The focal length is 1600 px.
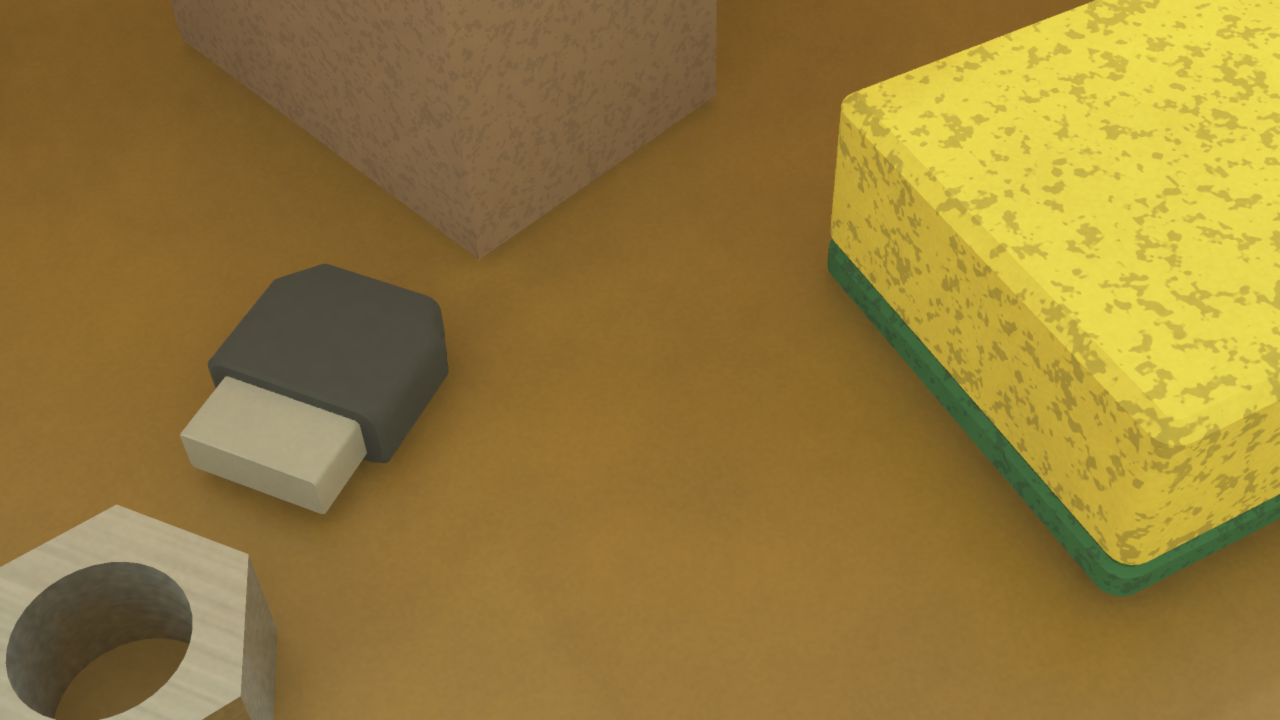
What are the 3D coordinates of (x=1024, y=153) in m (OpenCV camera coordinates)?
(0.049, -0.026, 0.202)

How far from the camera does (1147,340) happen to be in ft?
0.593

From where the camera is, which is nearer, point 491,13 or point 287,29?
point 491,13

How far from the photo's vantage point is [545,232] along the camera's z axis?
0.242 meters

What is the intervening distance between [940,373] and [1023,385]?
0.068 feet

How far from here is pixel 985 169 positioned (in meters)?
0.200

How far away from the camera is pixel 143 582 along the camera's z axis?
0.615 feet

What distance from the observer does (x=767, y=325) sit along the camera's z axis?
22.9 centimetres

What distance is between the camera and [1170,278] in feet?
0.613

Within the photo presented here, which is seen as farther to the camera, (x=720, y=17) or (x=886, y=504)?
(x=720, y=17)

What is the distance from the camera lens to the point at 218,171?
0.831ft

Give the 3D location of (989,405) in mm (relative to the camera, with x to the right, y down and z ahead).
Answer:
(45, 6, 205)

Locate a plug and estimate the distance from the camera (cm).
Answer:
(318, 384), 20.9 cm

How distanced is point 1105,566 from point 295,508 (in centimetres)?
10.3

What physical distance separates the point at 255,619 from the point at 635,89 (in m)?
0.102

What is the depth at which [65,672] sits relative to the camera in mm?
192

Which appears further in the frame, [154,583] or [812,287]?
[812,287]

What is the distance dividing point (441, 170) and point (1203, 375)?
10.9 centimetres
